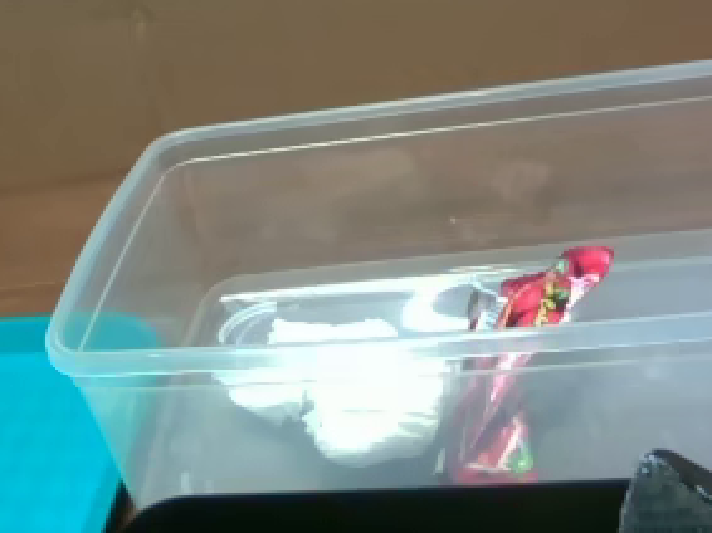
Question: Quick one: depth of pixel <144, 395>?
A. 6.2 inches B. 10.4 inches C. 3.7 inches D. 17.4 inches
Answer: B.

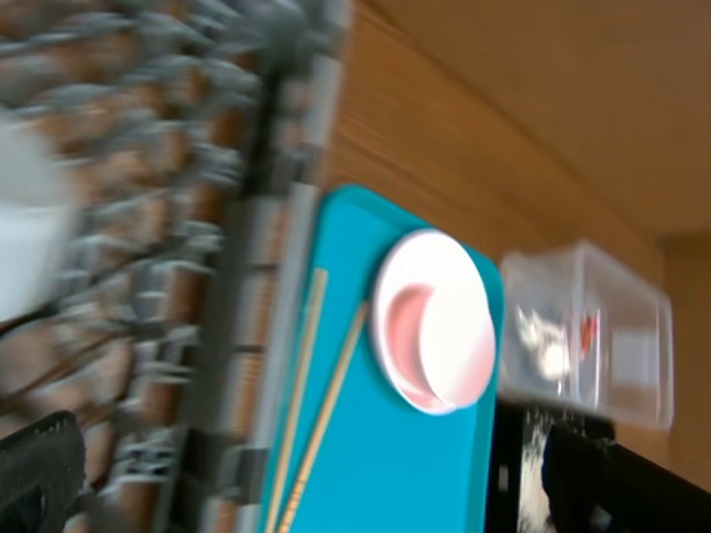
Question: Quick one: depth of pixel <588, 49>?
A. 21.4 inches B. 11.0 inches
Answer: A.

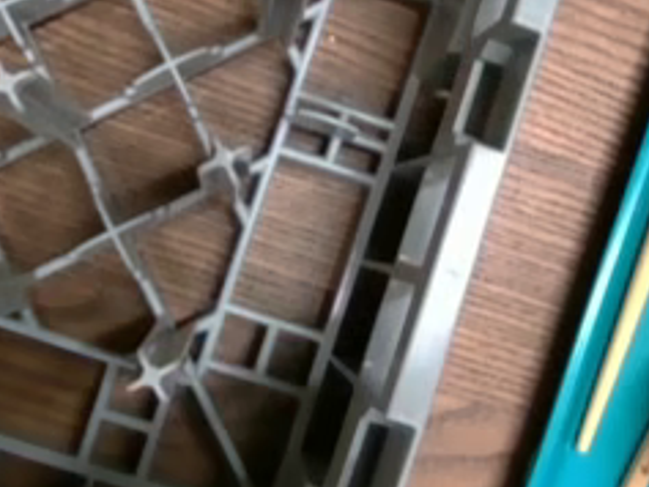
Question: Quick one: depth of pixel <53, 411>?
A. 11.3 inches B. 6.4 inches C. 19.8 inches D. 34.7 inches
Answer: A.

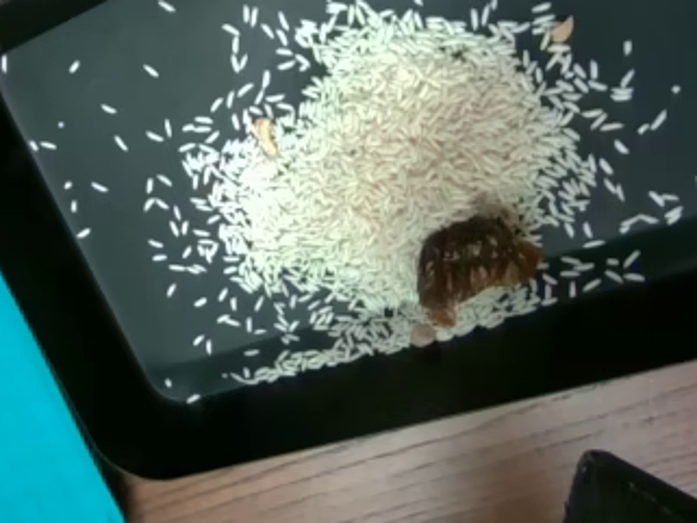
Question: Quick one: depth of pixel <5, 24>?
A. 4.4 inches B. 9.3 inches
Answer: B.

